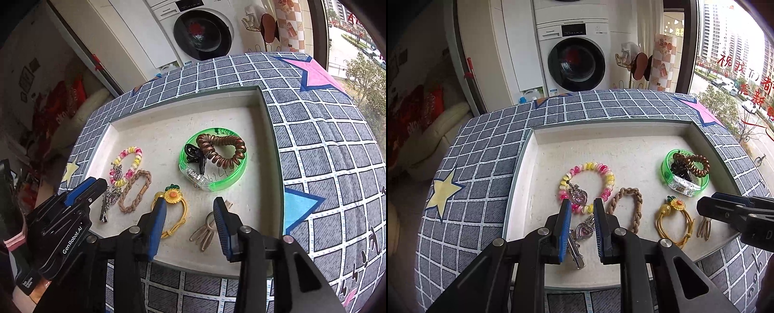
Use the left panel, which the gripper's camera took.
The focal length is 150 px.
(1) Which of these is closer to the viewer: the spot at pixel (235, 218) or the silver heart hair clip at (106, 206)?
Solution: Should be the spot at pixel (235, 218).
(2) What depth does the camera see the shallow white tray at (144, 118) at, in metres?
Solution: Close to 0.249 metres.
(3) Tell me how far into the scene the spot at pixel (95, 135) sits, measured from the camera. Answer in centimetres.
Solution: The spot at pixel (95, 135) sits about 35.9 centimetres away.
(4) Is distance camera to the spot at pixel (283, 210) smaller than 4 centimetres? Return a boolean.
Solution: False
